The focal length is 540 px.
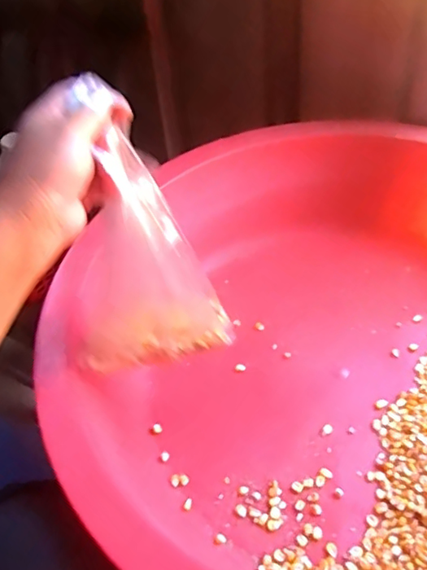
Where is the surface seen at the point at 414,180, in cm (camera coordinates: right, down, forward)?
(26.3, -13.8, 70.7)

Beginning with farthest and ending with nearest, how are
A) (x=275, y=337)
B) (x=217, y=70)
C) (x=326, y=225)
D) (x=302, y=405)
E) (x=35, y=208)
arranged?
(x=217, y=70) > (x=326, y=225) > (x=275, y=337) > (x=302, y=405) > (x=35, y=208)

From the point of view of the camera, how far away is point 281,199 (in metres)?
0.745

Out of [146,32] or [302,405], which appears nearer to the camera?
[302,405]

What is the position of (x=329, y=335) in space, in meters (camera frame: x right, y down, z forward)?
(0.142, 0.059, 0.676)

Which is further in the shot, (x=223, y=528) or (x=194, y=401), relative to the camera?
(x=194, y=401)

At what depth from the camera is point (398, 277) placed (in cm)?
73.7

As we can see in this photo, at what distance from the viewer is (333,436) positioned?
23.15 inches

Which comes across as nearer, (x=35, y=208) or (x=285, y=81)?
(x=35, y=208)

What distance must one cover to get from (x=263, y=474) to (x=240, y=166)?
0.379 m

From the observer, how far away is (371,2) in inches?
26.68

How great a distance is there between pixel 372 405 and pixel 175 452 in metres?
0.220

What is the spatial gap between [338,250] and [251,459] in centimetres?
31.7

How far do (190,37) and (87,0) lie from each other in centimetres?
17.5

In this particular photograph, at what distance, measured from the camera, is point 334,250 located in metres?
0.757

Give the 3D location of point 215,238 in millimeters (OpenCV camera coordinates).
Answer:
(3, -65, 755)

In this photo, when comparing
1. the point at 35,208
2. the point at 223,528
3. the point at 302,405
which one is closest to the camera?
the point at 35,208

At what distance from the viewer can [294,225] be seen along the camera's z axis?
0.757 metres

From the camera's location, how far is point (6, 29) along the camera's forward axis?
950mm

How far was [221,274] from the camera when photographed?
0.741m

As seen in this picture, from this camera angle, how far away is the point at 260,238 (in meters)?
0.764

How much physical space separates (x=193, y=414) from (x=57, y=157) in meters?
0.380

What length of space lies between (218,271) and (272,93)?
0.300 meters
